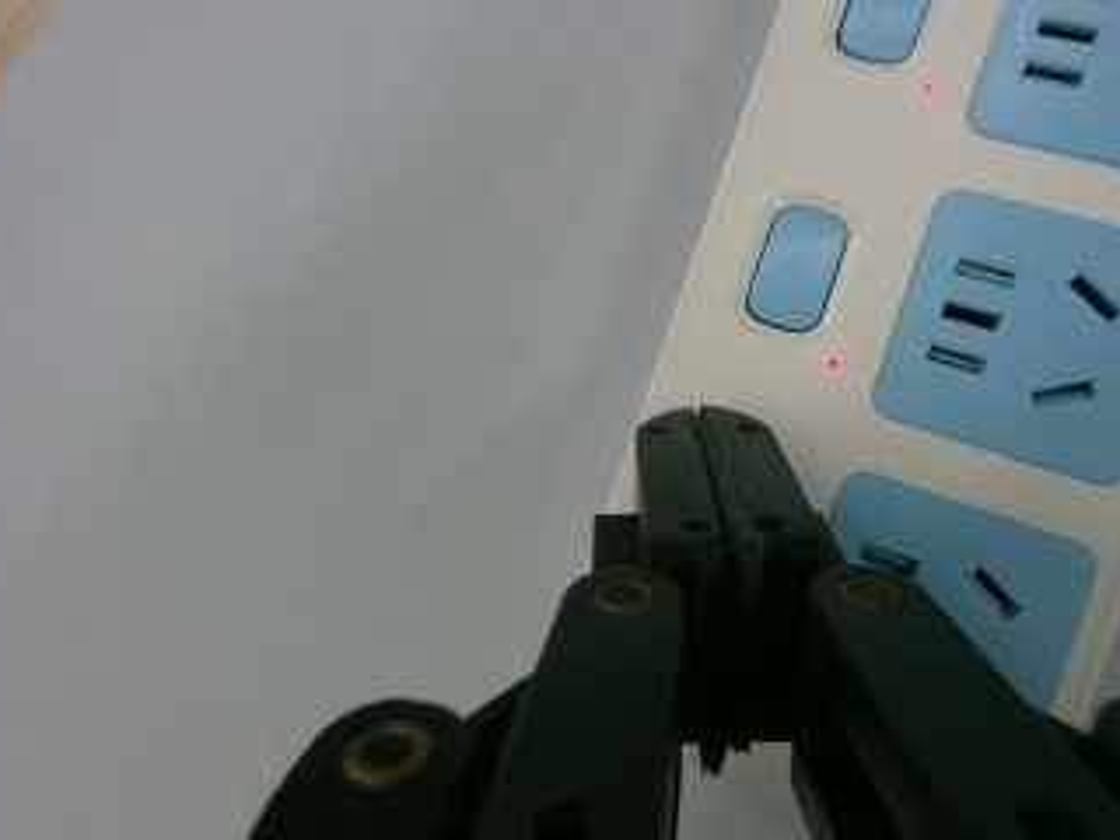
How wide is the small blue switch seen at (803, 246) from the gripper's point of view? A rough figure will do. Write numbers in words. One centimetre.
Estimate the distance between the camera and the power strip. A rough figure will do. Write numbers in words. Eleven centimetres.
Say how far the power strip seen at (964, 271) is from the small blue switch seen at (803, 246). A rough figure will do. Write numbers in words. Two centimetres.
